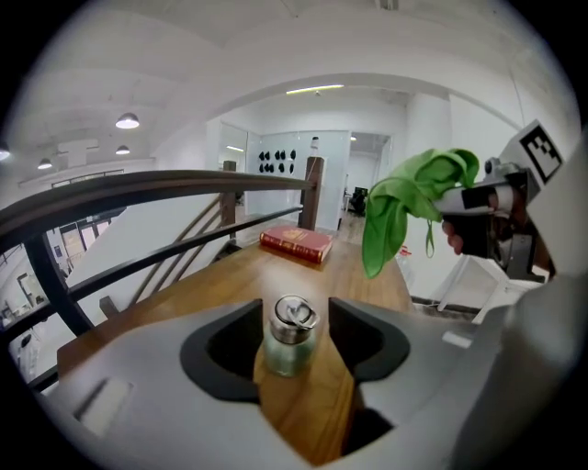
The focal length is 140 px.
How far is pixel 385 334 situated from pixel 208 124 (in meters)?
3.388

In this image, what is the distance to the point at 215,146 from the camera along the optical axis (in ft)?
7.505

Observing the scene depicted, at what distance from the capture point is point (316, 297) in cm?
31.9

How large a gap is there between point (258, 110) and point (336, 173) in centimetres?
254.9

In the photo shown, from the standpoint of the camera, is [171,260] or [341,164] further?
[341,164]

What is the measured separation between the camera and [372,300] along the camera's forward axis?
1.026 feet

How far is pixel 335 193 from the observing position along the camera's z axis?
10.071 ft

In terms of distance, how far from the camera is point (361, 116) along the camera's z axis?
2288 mm

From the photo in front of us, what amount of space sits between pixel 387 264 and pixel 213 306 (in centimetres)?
58.9

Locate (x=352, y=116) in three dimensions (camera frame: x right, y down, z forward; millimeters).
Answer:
(1204, -2579, 2356)

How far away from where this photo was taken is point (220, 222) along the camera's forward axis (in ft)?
6.568

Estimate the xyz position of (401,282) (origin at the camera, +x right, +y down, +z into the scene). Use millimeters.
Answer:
(343, 161, 380)

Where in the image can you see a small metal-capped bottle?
[292, 332]

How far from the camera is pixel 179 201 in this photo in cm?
139.8

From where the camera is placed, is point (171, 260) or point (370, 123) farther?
point (370, 123)

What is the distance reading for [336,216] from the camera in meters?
3.232

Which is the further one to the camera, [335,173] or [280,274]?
[335,173]

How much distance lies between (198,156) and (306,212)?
2.556m
